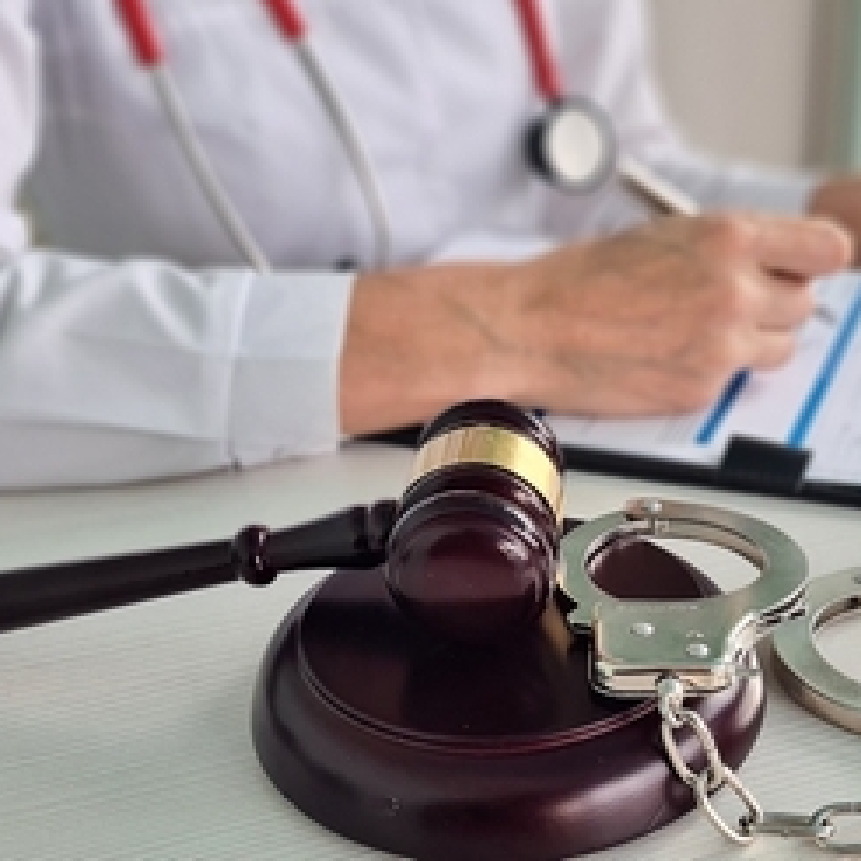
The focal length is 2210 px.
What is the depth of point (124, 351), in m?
0.741
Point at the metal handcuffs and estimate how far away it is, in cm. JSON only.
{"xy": [799, 607], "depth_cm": 60.3}
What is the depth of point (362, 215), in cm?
95.8
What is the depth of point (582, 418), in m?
0.775
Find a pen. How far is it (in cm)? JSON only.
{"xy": [677, 204], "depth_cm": 91.0}
